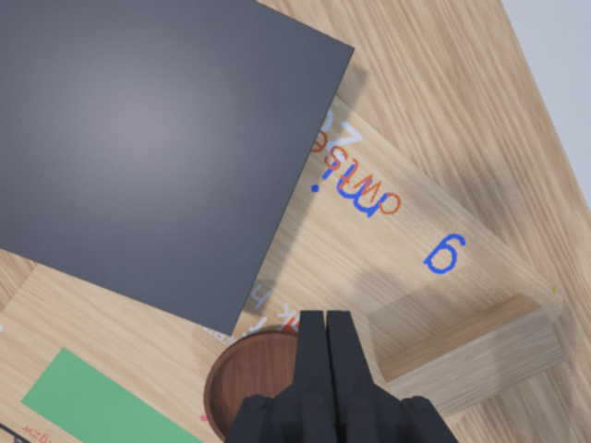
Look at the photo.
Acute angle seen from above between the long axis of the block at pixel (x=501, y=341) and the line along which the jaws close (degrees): 28°
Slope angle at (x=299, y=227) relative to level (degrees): 0°
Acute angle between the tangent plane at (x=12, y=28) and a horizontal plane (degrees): 0°
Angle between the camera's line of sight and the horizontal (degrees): 81°
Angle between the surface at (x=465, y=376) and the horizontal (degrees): 0°
